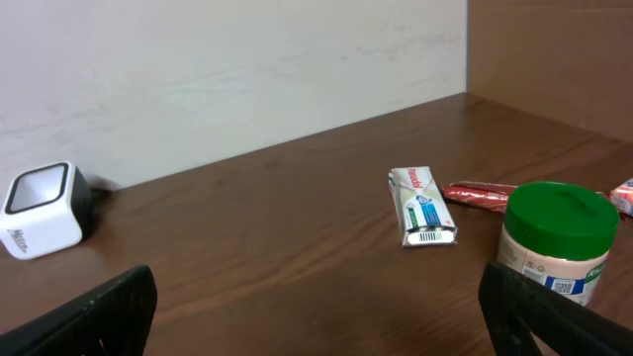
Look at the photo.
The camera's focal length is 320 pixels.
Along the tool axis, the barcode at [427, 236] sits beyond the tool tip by 19.5 cm.
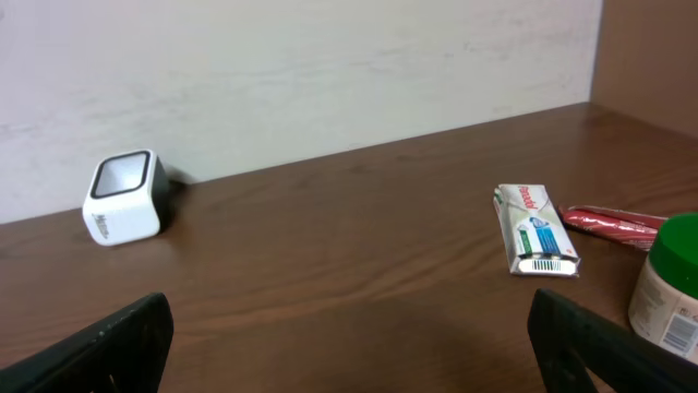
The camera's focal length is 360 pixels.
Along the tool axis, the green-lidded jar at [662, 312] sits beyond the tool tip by 10.3 cm.
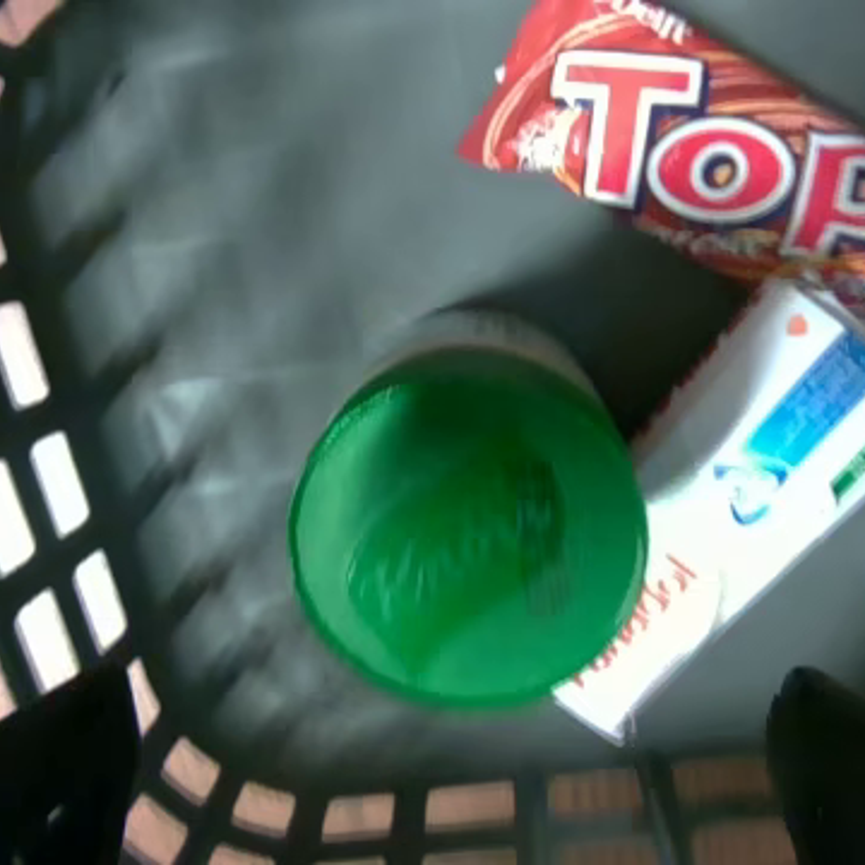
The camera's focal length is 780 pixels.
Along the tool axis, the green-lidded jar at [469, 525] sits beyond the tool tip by 4.3 cm.
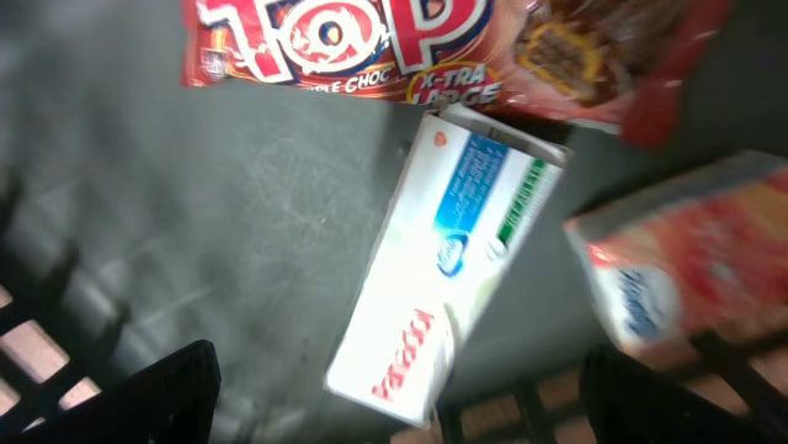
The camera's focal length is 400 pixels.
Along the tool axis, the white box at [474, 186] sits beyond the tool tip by 5.7 cm.
